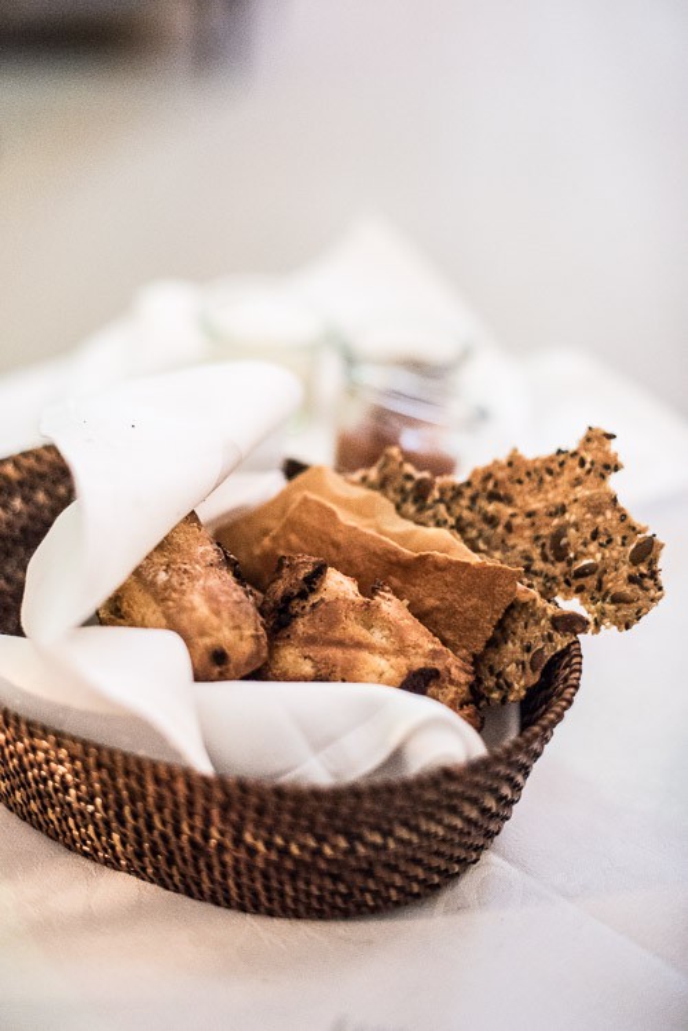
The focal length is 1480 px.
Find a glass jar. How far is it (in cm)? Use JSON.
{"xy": [402, 413], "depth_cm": 72.8}
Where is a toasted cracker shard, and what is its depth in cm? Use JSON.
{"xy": [541, 544], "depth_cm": 54.4}
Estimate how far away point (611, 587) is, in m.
0.522
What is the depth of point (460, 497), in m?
0.569
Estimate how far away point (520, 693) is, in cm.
50.6
